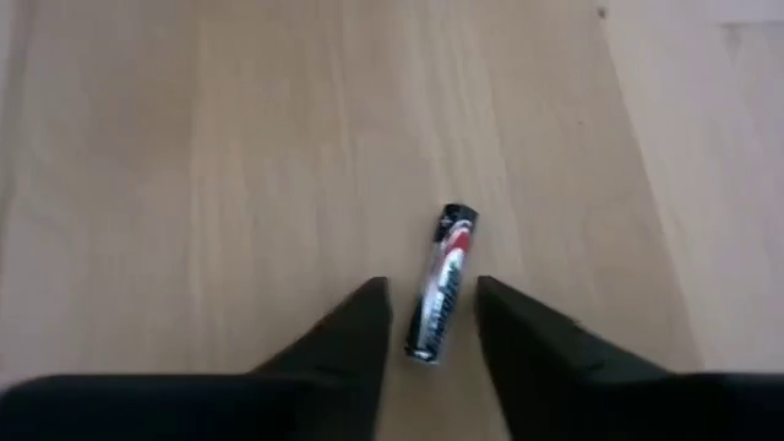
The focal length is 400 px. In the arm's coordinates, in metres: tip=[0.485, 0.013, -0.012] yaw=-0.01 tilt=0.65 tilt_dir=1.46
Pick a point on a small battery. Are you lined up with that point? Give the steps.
Small battery: at (453, 237)
Where the gripper would land if lowered vertically: (433, 290)
Offset right in the picture ≈ 0.003 m
Offset up in the picture ≈ 0.012 m
Picture right, in the arm's axes = (cos(yaw), sin(yaw)) = (cos(-0.01), sin(-0.01)) = (1.000, -0.010)
Picture up, in the arm's axes = (-sin(yaw), cos(yaw)) = (0.010, 1.000)
Move = offset right · picture right + offset up · picture up = 0.003 · (1.000, -0.010) + 0.012 · (0.010, 1.000) = (0.003, 0.012) m
Goal = tip + move = (0.485, 0.013) + (0.003, 0.012) = (0.488, 0.025) m
Distance to move = √(0.003² + 0.012²) = 0.012 m
Lined up (within 0.02 m)? 0.012 < 0.02, so yes
